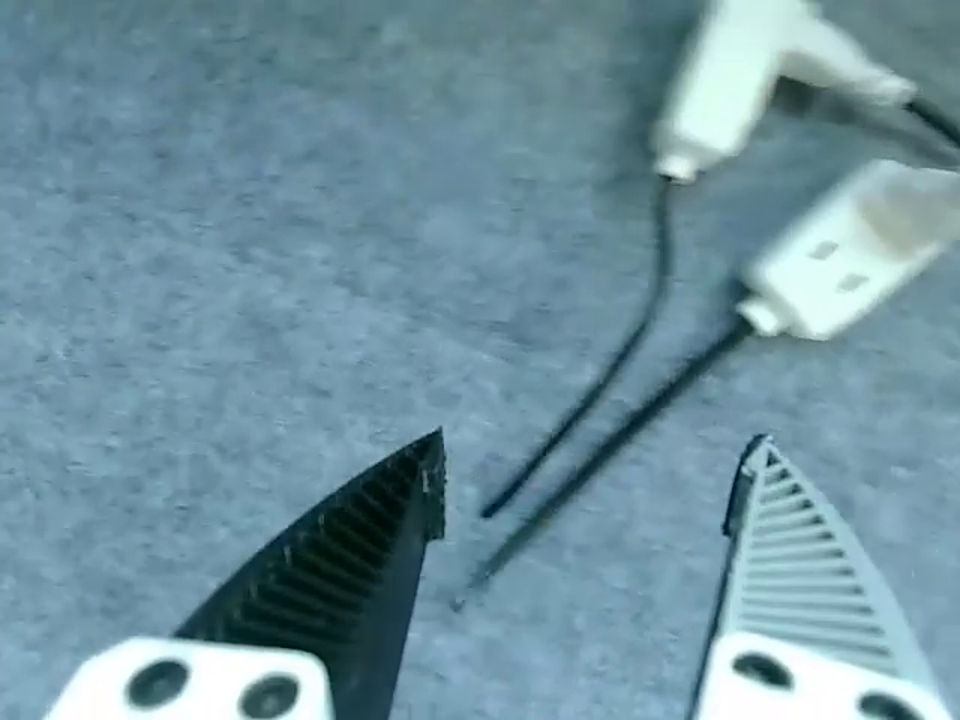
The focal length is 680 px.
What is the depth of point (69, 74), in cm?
21.4
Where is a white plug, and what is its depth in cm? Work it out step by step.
Location: (885, 224)
Opposite edges: (818, 202), (889, 295)
Size in pixels = sqrt((889 - 818)**2 + (295 - 202)**2) = 117 px
Physical size ~ 3.2 cm
Depth = focal length * physical size / size in pixels = 680 * 3.2 / 117 = 18.6 cm
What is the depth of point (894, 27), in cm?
19.6
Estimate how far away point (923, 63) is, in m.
0.197
